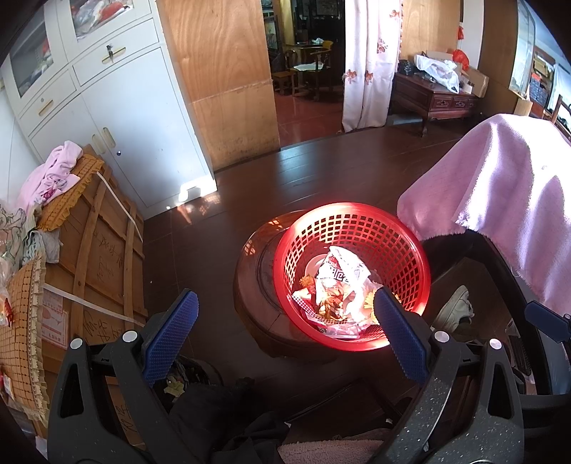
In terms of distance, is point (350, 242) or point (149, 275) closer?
point (350, 242)

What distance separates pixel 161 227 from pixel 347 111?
62.14 inches

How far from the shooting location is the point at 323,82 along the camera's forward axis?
2373 millimetres

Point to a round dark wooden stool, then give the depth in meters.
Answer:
(257, 286), 0.431 meters

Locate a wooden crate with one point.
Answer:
(96,257)

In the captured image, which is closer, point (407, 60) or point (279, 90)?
point (407, 60)

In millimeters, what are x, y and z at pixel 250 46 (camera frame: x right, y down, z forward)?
(-204, -1033, 919)

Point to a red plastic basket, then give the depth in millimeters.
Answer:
(403,246), 278 millimeters

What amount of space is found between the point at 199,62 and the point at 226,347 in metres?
1.382

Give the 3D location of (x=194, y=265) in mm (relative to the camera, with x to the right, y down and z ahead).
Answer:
(-402, 165, 892)

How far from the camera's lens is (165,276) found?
2.820 ft

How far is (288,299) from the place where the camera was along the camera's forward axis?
0.772 ft

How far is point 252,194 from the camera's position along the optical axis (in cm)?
116.4

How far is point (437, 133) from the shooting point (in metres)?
1.481

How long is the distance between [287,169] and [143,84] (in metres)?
0.945

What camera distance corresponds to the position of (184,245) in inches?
37.90

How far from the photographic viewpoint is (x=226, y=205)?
1.106 meters

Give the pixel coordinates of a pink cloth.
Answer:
[500,186]

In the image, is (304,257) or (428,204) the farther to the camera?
(304,257)

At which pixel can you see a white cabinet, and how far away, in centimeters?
[136,118], 66.6 centimeters

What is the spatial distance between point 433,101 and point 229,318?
186.0 centimetres

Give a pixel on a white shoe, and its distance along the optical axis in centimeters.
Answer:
[455, 307], 53.5 centimeters

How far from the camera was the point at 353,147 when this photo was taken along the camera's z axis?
1417 millimetres
